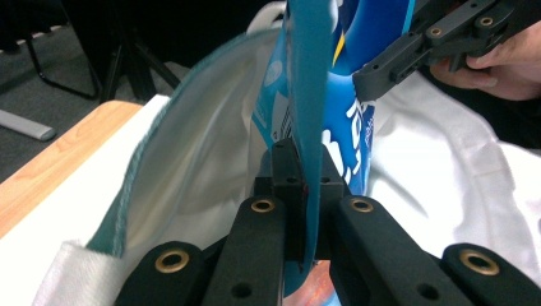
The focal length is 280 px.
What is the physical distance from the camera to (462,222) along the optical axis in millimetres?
219

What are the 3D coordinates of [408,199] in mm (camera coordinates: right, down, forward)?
(119, 40, 238)

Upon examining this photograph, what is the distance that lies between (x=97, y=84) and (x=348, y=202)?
1523 millimetres

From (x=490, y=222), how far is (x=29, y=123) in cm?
160.2

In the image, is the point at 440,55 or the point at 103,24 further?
the point at 103,24

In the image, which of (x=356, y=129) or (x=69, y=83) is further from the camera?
(x=69, y=83)

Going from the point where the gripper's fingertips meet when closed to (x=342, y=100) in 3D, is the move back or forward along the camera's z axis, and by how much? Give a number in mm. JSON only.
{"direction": "forward", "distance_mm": 32}

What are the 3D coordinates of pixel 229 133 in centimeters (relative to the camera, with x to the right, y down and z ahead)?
(-3.3, -1.6, 22.0)

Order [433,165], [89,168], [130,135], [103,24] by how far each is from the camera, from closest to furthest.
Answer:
1. [433,165]
2. [89,168]
3. [130,135]
4. [103,24]

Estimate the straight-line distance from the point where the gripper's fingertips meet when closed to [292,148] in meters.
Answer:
0.01

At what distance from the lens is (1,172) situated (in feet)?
3.51

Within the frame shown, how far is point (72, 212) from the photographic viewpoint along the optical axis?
0.895 ft

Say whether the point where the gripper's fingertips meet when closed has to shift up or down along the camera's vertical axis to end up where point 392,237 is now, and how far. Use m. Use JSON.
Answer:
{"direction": "down", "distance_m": 0.017}

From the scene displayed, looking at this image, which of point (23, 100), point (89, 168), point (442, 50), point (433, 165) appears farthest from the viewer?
point (23, 100)

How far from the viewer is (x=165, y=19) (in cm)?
121.4

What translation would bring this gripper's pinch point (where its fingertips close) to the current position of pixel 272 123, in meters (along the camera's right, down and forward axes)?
(-0.009, -0.018, 0.034)

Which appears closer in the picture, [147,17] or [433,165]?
[433,165]

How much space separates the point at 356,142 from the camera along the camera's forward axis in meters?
0.15

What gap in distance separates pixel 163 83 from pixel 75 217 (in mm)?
1257

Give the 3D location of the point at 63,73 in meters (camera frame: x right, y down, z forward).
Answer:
(-1.171, -0.452, 1.550)

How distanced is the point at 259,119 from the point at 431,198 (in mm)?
171

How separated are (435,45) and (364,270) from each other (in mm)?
137

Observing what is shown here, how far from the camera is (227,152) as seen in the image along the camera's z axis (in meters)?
0.23

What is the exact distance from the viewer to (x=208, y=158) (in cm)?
21.7

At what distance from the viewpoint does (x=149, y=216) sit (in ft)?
0.61

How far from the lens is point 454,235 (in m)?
0.22

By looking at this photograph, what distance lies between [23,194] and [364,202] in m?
0.38
